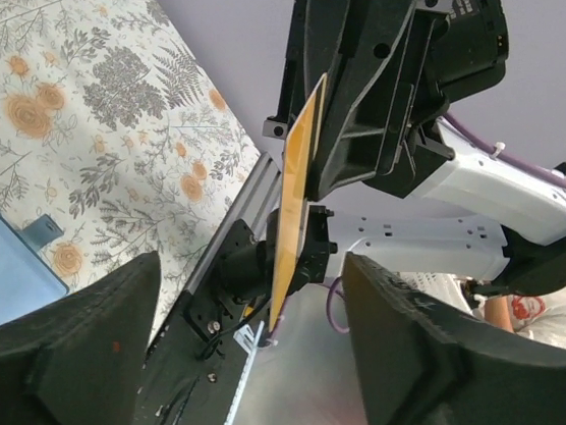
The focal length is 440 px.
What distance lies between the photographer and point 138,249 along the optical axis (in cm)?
45.3

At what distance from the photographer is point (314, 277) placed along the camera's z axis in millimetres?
482

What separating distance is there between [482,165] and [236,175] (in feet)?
1.28

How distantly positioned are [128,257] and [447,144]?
0.32 meters

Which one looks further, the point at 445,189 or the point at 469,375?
the point at 445,189

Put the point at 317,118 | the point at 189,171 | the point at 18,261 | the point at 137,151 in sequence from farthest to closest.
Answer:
1. the point at 189,171
2. the point at 137,151
3. the point at 18,261
4. the point at 317,118

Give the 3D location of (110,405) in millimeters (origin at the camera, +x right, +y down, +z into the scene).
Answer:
(-39, 44, 97)

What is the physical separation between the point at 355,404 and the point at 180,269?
413mm

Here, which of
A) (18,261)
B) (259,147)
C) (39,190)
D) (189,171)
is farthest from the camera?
(259,147)

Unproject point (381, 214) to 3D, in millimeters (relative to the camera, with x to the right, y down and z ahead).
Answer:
(182, 4, 831)

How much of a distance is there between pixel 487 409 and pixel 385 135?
0.630ft

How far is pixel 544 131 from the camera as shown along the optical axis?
702 mm

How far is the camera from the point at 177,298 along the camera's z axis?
1.573ft

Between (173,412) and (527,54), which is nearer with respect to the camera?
(173,412)

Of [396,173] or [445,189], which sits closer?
[396,173]

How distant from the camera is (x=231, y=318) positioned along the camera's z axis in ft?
1.73

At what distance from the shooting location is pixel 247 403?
503 mm

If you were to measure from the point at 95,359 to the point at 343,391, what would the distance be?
2.241 ft

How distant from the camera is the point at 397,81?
0.740ft

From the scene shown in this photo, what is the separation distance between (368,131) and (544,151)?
627 mm

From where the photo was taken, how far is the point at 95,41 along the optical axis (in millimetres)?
519

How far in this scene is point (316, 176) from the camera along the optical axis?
0.17m

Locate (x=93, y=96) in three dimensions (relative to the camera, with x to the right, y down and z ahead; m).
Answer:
(-0.215, -0.131, 0.481)
